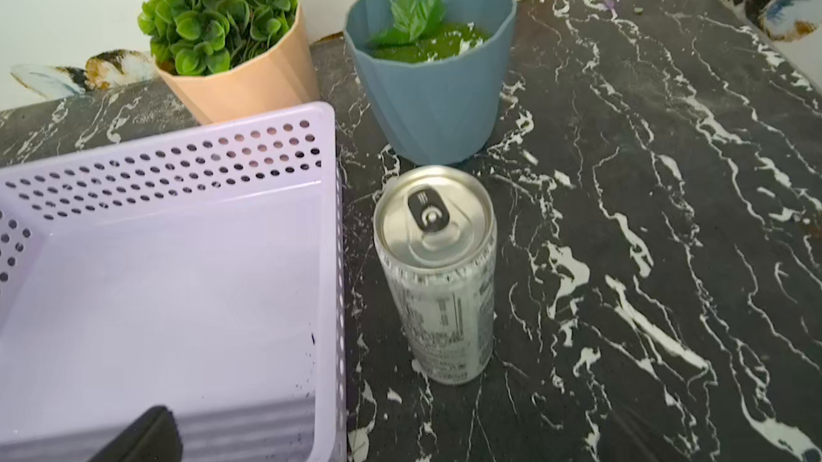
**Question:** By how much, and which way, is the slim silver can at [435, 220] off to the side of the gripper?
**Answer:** 1.9 centimeters to the right or so.

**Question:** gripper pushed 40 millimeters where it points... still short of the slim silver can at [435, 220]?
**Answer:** yes

